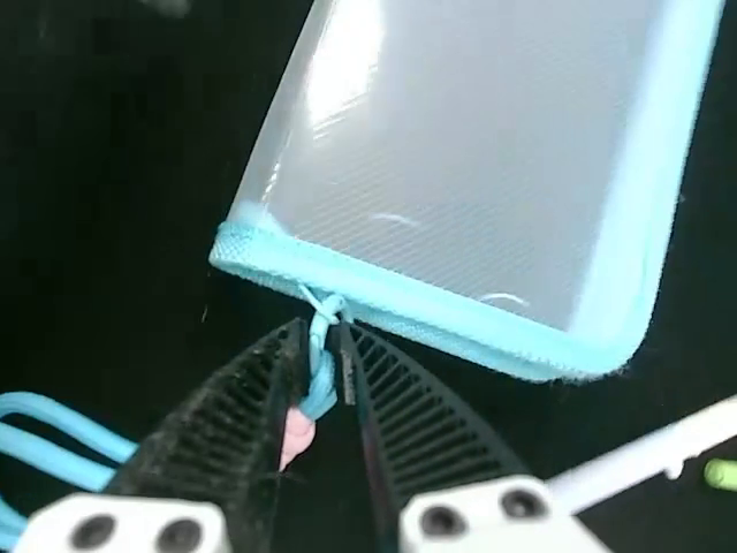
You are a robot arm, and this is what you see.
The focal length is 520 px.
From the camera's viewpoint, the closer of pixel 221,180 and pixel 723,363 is pixel 221,180.
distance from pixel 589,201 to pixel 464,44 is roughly 7 centimetres
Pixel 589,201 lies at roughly 19 centimetres from the camera.
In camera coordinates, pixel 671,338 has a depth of 20 centimetres.
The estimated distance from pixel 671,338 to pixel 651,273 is 3 centimetres.
